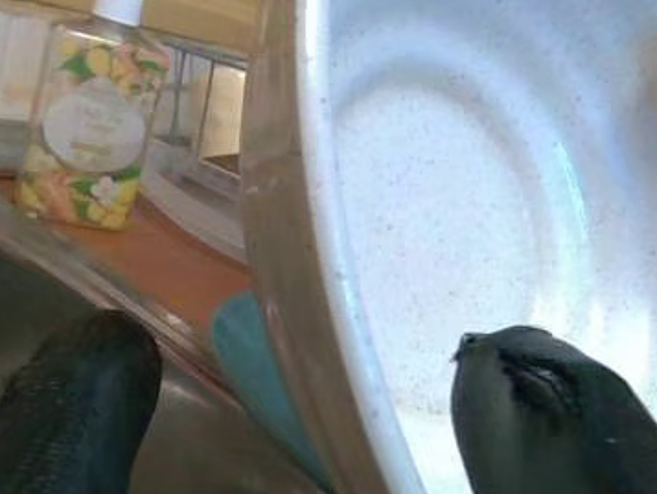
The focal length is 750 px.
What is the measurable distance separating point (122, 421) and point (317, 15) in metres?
0.05

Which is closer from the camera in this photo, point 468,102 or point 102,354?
point 102,354

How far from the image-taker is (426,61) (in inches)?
6.27

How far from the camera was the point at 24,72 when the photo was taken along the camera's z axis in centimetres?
53.8

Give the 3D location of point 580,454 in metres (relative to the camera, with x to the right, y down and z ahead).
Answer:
(0.024, 0.020, 0.074)

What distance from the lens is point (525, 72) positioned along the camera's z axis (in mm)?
173

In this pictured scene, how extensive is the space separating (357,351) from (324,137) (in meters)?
0.02

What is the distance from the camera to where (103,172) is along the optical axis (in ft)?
1.54

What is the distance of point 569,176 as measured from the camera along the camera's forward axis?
180 millimetres

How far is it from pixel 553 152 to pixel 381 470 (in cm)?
12.2

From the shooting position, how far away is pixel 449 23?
0.528ft

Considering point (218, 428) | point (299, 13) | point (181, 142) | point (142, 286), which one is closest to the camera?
point (299, 13)

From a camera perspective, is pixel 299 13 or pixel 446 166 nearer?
pixel 299 13

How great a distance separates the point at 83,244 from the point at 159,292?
0.07 metres

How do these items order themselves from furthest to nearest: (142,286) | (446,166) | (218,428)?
1. (142,286)
2. (218,428)
3. (446,166)

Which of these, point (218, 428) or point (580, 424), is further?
point (218, 428)

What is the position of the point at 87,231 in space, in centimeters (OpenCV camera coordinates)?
(-15.9, -1.0, 47.7)

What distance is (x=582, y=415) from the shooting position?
0.08 meters

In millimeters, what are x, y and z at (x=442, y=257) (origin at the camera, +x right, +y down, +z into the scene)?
(23, 2, 160)

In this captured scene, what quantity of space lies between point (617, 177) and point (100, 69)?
0.35m

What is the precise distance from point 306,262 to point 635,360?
0.427 ft

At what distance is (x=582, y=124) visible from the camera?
0.18m

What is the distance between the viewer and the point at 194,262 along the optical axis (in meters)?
0.49
